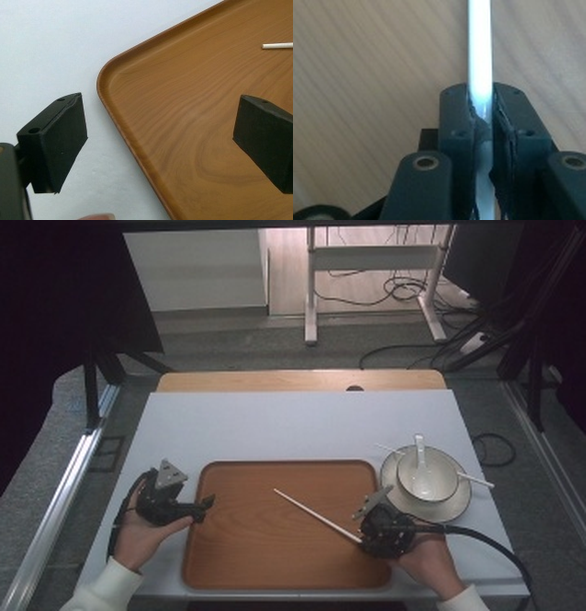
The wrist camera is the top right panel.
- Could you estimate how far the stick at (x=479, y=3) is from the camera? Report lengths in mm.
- That's 109 mm.
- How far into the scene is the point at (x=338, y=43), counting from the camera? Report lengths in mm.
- 118 mm or so.
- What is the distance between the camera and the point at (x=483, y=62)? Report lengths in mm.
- The depth is 99 mm.
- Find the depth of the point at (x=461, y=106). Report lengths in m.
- Somewhere near 0.085 m.
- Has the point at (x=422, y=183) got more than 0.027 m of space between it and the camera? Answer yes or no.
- Yes
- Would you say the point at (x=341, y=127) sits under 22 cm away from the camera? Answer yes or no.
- Yes
